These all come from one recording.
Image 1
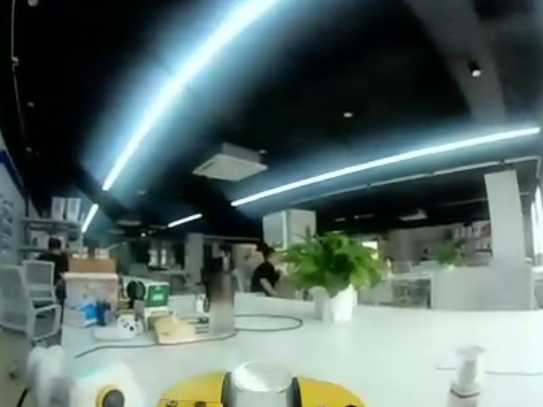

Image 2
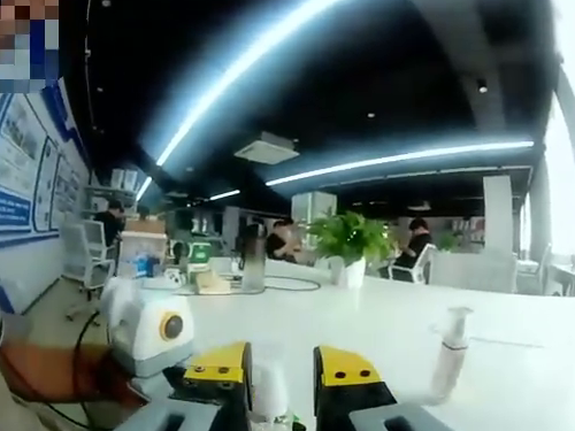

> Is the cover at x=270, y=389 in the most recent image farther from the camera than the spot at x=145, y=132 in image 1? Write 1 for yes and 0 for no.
0
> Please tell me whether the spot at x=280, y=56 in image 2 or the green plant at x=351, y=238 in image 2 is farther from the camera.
The spot at x=280, y=56 in image 2.
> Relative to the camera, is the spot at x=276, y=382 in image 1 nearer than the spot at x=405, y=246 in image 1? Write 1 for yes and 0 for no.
1
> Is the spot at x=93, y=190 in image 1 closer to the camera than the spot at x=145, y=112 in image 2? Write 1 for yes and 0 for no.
0
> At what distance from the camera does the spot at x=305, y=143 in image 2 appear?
~3.93 m.
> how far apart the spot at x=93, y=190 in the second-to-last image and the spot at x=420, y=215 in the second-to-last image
~6.55 m.
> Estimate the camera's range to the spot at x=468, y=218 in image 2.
~4.47 m.
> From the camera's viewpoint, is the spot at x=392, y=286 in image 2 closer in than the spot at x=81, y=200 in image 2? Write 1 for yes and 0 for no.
1
